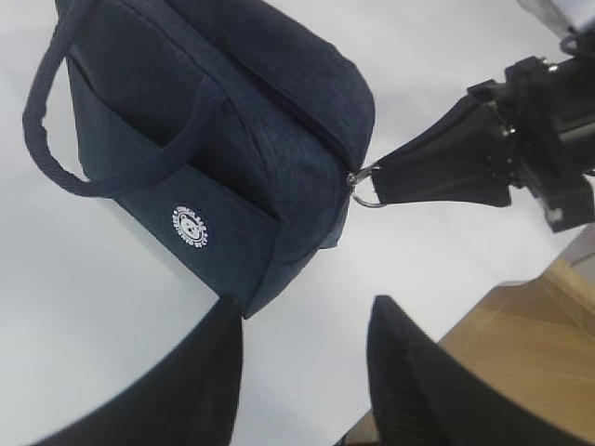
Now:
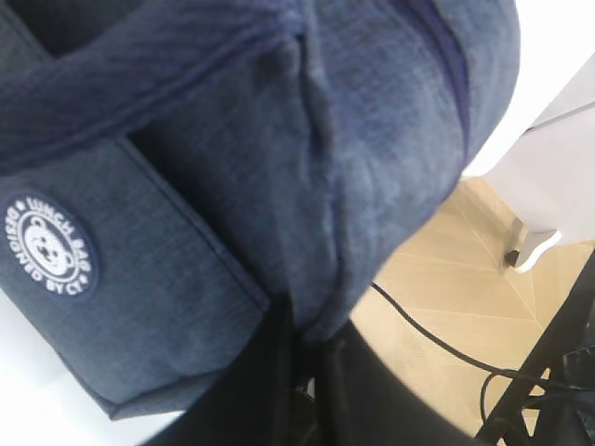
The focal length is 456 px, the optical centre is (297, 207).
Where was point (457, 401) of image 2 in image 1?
out of view
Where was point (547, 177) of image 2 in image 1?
out of view
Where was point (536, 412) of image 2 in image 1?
out of view
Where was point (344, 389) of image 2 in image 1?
on the gripper
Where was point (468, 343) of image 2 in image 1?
out of view
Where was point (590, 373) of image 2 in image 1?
out of view
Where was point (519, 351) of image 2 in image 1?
out of view
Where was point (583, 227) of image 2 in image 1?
out of view
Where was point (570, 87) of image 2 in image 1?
out of view
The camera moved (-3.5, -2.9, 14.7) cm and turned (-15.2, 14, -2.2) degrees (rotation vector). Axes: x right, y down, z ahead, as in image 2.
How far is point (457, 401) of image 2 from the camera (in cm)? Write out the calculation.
Match in image 1: out of view, so can't triangulate
Estimated depth ~ 126.4 cm
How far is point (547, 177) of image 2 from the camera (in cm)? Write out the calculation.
Match in image 1: out of view, so can't triangulate
Estimated depth ~ 123.3 cm
